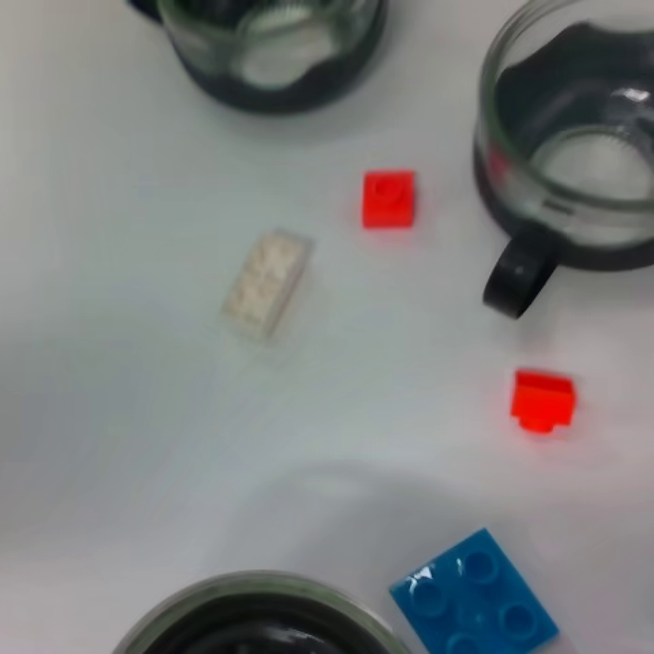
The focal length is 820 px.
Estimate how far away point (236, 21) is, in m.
0.321
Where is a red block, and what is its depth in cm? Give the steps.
Pixel: (388, 190)
Edges: (388, 172), (388, 226)
Span in pixels = 226 - 172 = 54 px
Actual span ≈ 1.8 cm
Depth = focal length × actual span / span in pixels = 820 × 1.8 / 54 = 27.3 cm
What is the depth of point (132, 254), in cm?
29.6
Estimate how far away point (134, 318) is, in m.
0.286
